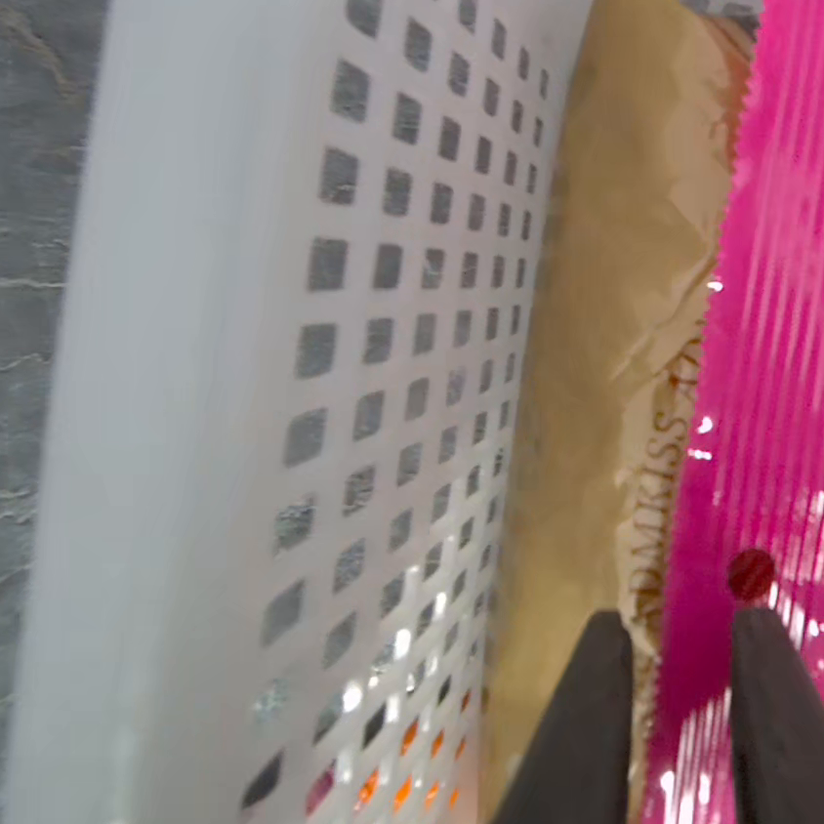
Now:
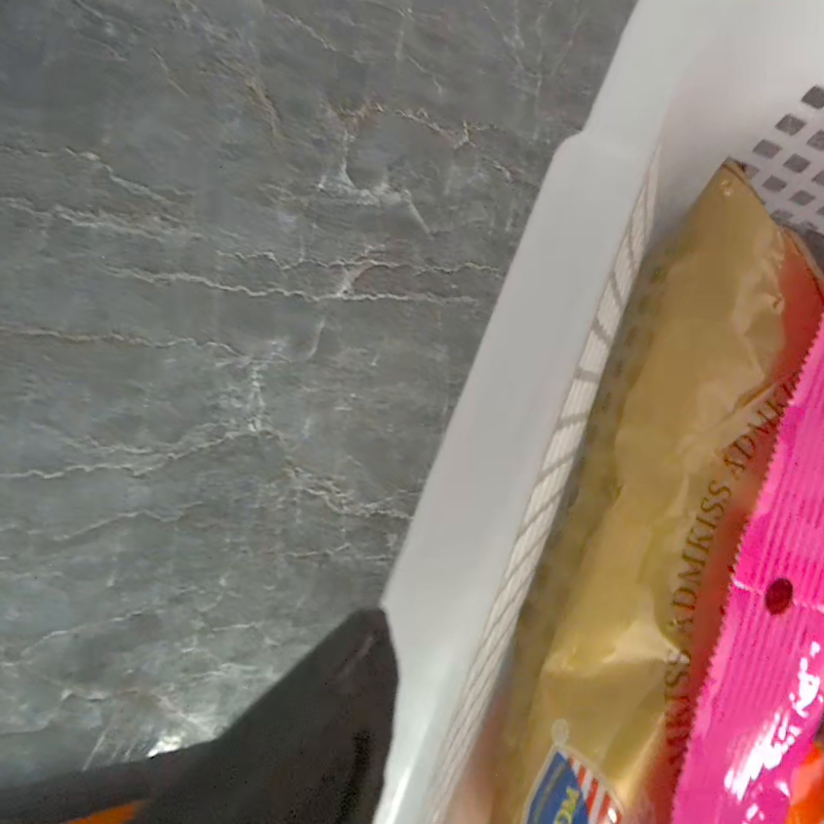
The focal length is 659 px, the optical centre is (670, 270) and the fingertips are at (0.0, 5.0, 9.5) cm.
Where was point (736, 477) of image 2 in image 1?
[691, 402]
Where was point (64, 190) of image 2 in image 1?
out of view
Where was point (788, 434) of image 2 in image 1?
[729, 333]
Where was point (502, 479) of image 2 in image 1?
[166, 522]
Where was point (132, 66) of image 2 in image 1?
out of view
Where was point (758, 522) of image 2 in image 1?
[703, 476]
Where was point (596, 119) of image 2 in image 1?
out of view
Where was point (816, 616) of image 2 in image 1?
[822, 593]
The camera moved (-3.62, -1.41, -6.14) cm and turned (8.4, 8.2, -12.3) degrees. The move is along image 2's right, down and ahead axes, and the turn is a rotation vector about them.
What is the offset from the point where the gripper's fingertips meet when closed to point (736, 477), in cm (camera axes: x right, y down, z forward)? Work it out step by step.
In image 1: (691, 402)
Lens distortion: small
Without the rotation = (691, 402) rotated by (-8.4, -8.2, 12.3) degrees = (555, 499)
Parallax in x = 555 - 736 = -181 px
Pixels from centre = 555 - 670 = -115 px
Depth = (focal length * move right - pixels from centre * move ahead) / parallax = (659 * (-3.62) - (-115) * (-6.14)) / (-181) = (-2385.58 - 706.1) / (-181) = -3091.68 / (-181) = 17.1 cm
Right of the camera: about 1.7 cm
Down from the camera: about 5.0 cm
From the fingertips = (right, down, depth) - fingertips = (1.7, 5.0, 17.1) - (0.0, 5.0, 9.5) = (1.7, 0.0, 7.6) cm
Would the fingertips close on that exact spot? no
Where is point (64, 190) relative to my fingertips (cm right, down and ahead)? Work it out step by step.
In image 1: out of view, so can't triangulate
Depth: about 18.9 cm
Right of the camera: about -17.5 cm
Down from the camera: about -2.2 cm
From the fingertips = (right, down, depth) - fingertips = (-17.5, -2.2, 18.9) - (0.0, 5.0, 9.5) = (-17.5, -7.2, 9.4) cm
Would the fingertips close on that exact spot? no
